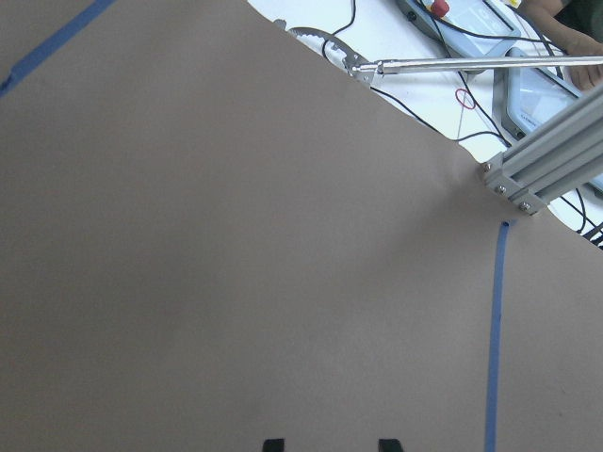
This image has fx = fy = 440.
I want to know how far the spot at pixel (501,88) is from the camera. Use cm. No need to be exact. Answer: About 78 cm.
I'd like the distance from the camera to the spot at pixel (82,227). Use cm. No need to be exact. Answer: Close to 25 cm.
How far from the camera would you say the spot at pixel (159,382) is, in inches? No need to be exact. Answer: 9 in or so.
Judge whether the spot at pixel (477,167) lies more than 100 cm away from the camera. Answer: nope
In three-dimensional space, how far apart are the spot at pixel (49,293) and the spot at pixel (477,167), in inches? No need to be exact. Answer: About 16 in, straight-line.
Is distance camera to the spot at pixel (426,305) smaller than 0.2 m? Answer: nope
